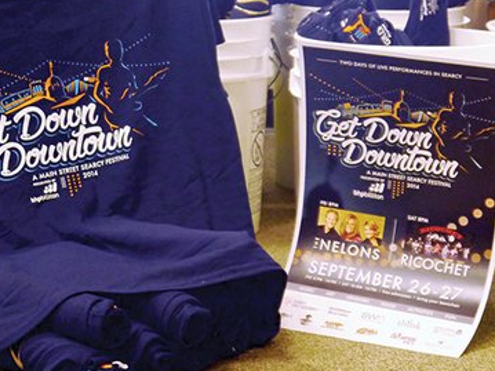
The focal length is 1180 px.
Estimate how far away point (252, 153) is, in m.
2.232
